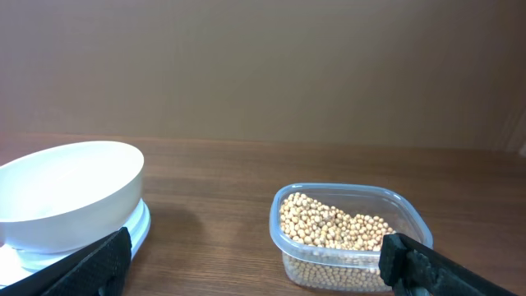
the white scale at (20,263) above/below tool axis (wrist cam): 6.0 inches down.
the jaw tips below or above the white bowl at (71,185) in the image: Below.
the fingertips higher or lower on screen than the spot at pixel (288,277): Higher.
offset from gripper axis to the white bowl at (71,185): 10.2 inches to the left, 5.0 inches down.
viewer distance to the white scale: 10.8 inches.
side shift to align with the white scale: 9.8 inches to the left.
